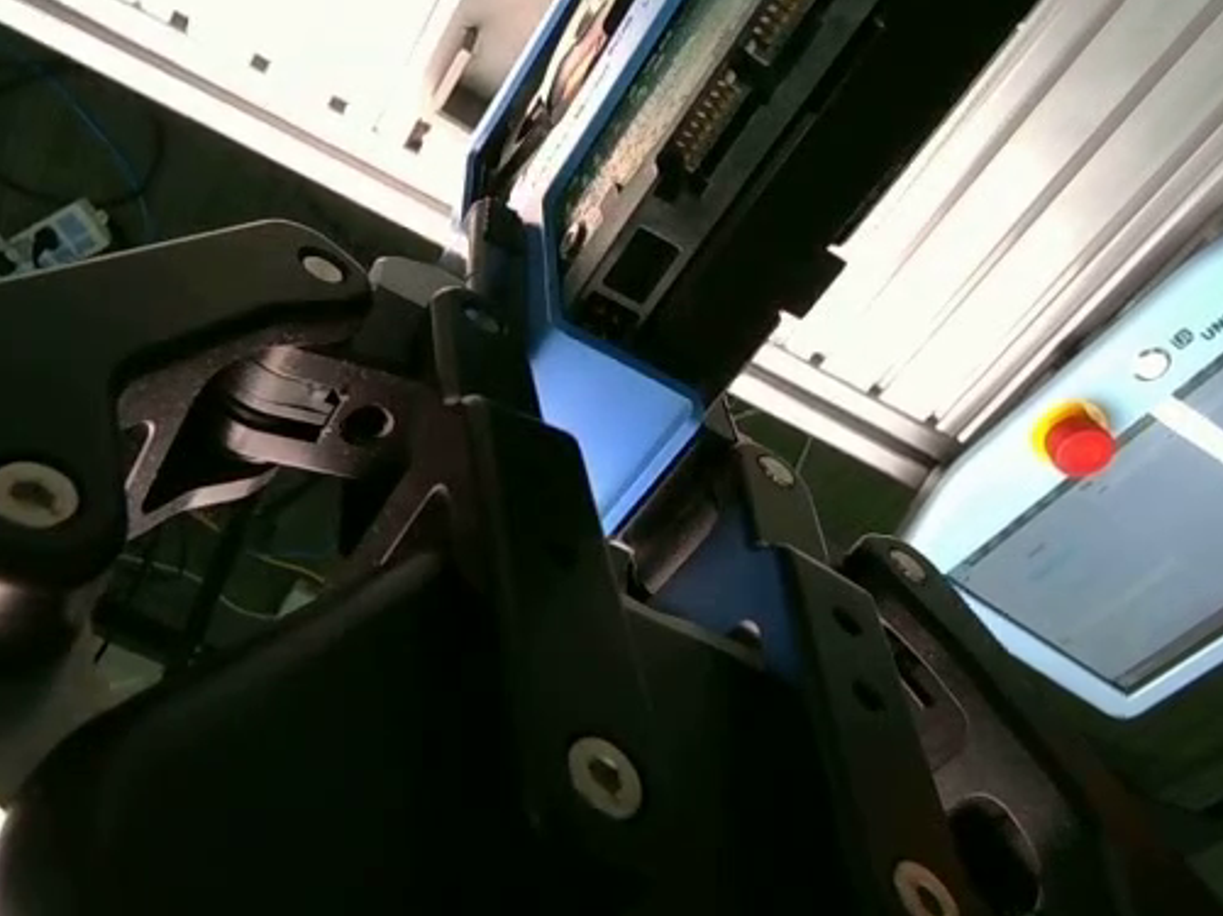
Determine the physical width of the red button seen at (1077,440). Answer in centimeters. 3.1
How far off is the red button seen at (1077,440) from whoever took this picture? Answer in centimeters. 47.0
